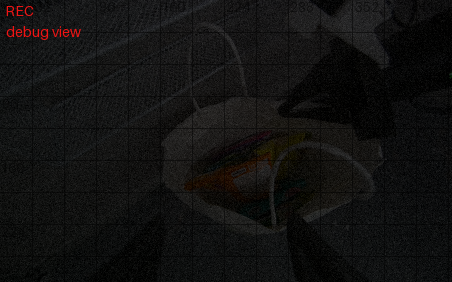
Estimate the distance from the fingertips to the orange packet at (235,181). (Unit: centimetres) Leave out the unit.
13
